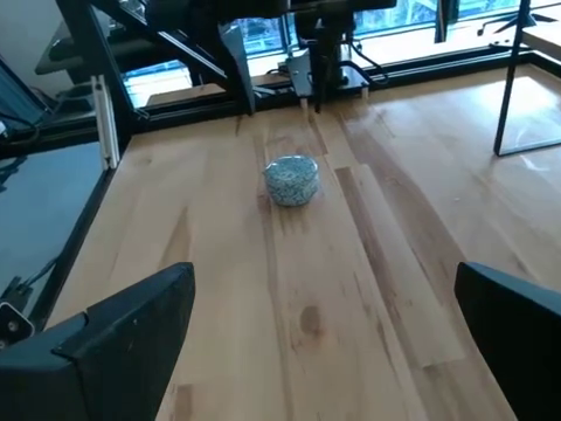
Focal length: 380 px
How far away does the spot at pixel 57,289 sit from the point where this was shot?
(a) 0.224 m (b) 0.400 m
b
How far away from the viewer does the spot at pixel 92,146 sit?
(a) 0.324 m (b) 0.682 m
b
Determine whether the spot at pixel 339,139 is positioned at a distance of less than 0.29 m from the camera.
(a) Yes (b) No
b
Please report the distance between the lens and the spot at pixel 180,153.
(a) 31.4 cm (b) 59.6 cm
b
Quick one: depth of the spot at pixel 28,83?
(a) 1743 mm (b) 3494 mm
b
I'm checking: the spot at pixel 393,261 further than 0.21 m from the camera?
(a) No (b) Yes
b
